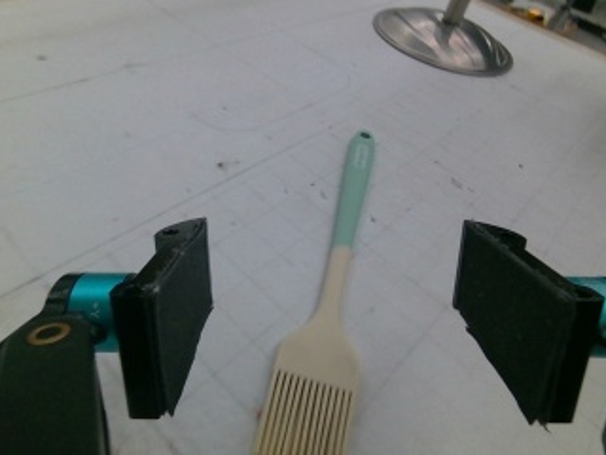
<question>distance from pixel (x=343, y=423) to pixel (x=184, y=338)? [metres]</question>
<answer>0.088 meters or so.</answer>
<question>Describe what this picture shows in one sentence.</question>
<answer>A basting brush with a green and cream handle lies on a marked white surface between two black gripper jaws, with a round shiny metal base in the background.</answer>
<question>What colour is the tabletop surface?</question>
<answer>White, with some marks</answer>
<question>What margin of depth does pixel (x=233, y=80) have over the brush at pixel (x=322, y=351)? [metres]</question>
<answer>Roughly 0.133 meters.</answer>
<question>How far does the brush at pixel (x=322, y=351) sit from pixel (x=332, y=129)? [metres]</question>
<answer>Around 0.161 meters, point to point.</answer>
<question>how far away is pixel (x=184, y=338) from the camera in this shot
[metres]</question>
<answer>0.083 meters from the camera.</answer>
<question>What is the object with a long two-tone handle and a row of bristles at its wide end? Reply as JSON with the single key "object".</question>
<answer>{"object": "basting brush"}</answer>
